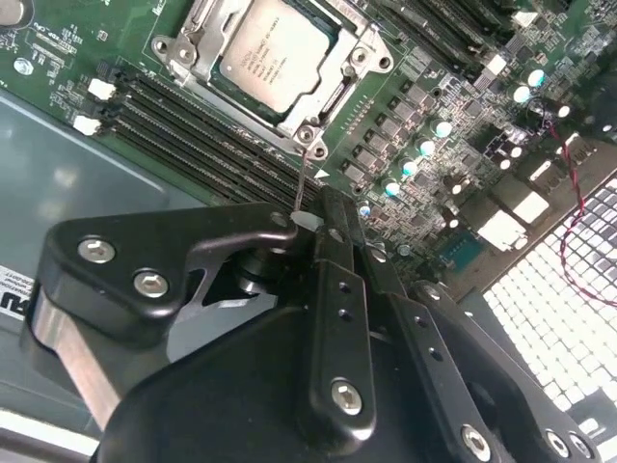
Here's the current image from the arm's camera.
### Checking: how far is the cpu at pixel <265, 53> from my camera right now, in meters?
Maybe 0.182 meters.

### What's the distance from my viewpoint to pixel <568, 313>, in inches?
It's 6.7 inches away.

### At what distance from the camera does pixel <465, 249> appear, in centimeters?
Its depth is about 24.0 centimeters.

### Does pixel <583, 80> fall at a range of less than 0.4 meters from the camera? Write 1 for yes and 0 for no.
1

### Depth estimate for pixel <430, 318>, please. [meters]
Looks like 0.096 meters.

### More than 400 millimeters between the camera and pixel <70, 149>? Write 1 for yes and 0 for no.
0

